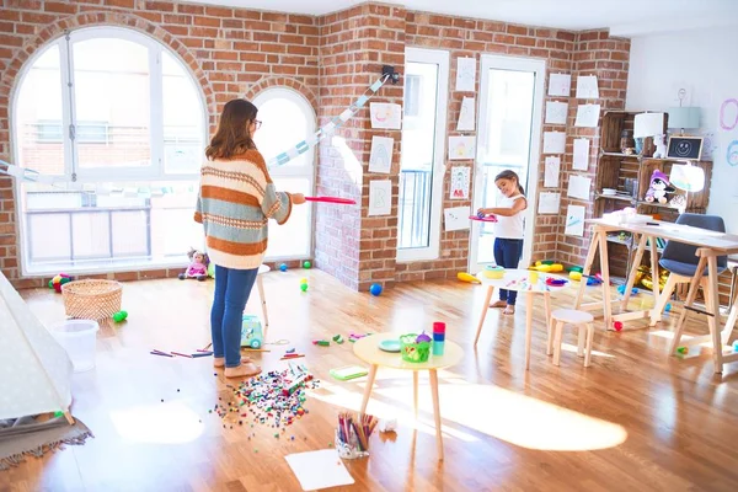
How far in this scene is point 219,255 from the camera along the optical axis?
342 centimetres

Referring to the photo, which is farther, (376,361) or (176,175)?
(176,175)

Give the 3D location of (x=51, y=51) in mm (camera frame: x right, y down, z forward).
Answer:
(-2389, -1465, 5258)

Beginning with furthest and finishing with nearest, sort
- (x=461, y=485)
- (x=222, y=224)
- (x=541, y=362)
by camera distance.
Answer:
(x=541, y=362) → (x=222, y=224) → (x=461, y=485)

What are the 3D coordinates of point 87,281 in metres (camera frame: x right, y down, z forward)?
(-1.99, 0.25, 4.96)

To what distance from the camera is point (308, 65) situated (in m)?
6.21

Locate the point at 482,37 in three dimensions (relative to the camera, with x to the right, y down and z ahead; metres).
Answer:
(1.01, -1.86, 6.24)

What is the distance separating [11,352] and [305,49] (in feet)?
13.1

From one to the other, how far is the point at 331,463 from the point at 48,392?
130cm

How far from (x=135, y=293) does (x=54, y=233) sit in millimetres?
904

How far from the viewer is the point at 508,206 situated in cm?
514

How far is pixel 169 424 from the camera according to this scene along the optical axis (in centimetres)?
317

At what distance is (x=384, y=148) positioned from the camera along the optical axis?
568 centimetres

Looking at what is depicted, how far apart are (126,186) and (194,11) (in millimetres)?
1519

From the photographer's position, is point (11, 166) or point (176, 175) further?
point (176, 175)

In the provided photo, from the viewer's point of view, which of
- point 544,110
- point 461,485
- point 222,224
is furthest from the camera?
point 544,110

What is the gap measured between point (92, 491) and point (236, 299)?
117cm

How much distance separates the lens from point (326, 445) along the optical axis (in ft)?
9.95

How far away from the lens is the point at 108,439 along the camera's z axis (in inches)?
118

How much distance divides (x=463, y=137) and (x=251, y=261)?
11.0 feet

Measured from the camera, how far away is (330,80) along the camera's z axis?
6.09m

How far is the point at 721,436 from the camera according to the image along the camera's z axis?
10.9 feet

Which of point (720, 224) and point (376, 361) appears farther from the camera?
point (720, 224)
